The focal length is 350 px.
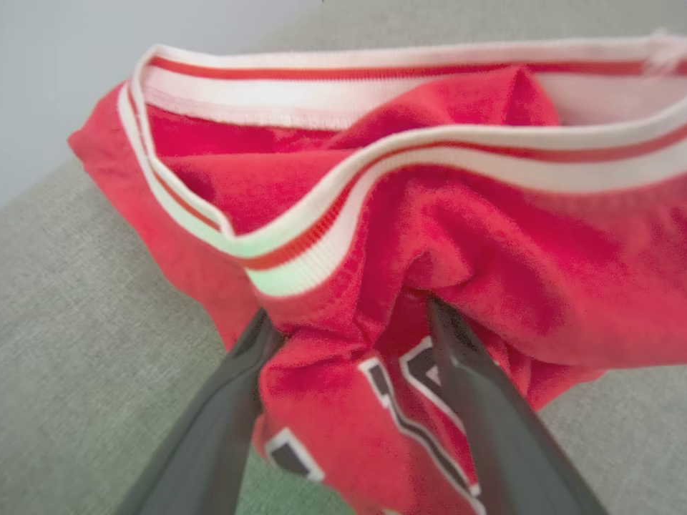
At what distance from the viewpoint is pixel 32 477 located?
5.16 inches

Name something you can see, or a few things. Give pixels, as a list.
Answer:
- garment (477, 237)

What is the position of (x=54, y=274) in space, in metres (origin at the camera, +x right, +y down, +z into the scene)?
(-0.139, 0.008, 0.172)

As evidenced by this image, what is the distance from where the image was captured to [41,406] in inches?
5.63

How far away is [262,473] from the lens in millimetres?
130

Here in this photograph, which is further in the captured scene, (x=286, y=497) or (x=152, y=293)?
(x=152, y=293)

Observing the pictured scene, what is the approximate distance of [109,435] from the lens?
138mm

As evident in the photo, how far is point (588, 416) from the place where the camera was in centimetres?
14.3

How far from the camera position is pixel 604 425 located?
142 mm

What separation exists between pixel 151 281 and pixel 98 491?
8.4cm

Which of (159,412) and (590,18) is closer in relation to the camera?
(159,412)

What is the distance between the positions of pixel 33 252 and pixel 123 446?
0.369 ft

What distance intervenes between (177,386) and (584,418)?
168mm

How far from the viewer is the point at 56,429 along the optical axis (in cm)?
13.9

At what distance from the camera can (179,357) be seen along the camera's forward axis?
0.15 meters

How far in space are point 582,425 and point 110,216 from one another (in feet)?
0.80

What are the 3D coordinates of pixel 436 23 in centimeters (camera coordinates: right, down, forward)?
(8.1, -20.6, 29.7)

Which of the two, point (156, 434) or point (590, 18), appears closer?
point (156, 434)
